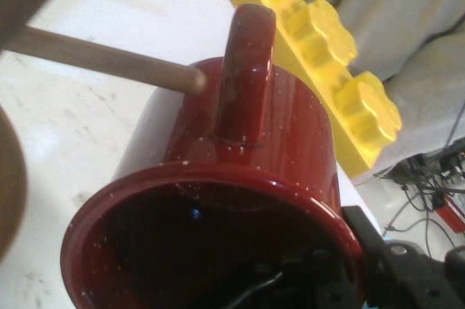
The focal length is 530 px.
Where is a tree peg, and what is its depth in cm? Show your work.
Position in the image: (106, 57)
Endpoints: (15, 37), (205, 84)
Apparent span = sqrt((205 - 15)^2 + (84 - 37)^2) = 196 px
Physical span ≈ 6.0 cm
Distance = focal length * physical span / apparent span = 530 * 6.0 / 196 = 16.2 cm
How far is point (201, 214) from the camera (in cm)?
21.2
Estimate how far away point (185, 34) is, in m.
0.490
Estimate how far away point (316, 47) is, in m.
0.871
